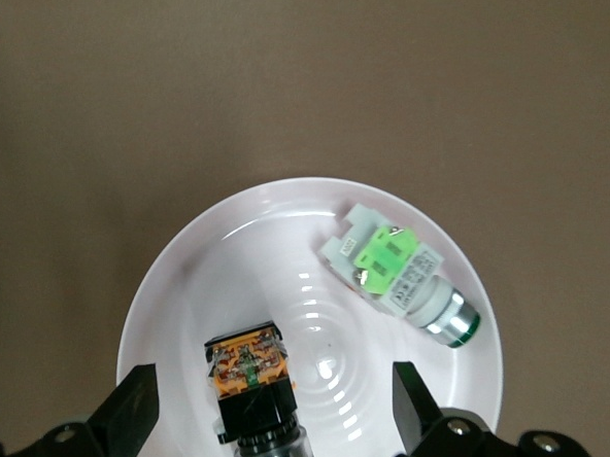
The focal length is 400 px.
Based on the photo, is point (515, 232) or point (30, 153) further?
point (515, 232)

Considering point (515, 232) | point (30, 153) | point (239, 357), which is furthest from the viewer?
point (515, 232)

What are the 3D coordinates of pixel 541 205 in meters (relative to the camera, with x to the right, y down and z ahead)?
(0.139, -0.014, 0.234)

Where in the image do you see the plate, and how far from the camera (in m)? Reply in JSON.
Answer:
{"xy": [227, 254], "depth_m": 0.204}

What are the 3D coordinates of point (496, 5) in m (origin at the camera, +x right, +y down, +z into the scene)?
(0.119, -0.139, 0.247)

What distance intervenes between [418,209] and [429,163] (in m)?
0.028

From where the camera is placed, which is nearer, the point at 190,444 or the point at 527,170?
the point at 190,444

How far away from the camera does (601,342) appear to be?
0.746ft

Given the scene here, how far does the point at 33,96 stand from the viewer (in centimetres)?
20.6

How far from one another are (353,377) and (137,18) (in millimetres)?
228

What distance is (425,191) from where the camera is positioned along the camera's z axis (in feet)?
0.741

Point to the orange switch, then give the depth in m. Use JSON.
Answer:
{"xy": [252, 385], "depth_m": 0.176}

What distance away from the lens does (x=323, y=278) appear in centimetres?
21.0

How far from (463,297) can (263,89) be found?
15.3 cm

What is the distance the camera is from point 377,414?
0.672 ft

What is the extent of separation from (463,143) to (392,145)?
0.043 metres

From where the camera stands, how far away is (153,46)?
21.7 centimetres

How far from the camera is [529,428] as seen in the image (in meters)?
0.216

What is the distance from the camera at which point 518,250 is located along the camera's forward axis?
228 mm
